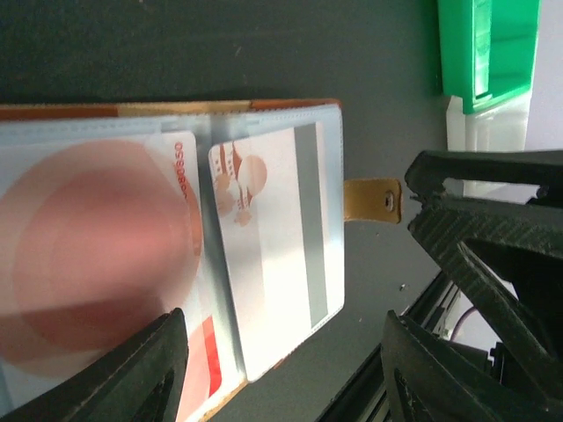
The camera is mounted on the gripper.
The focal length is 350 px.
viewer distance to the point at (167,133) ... 8.5 centimeters.
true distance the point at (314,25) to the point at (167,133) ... 10.2 centimeters.
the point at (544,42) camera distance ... 54.1 centimeters.
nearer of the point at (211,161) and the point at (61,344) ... The point at (61,344).
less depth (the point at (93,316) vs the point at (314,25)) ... The point at (93,316).
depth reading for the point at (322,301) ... 14.9 centimeters.
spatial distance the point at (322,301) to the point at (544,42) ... 64.0 centimeters.
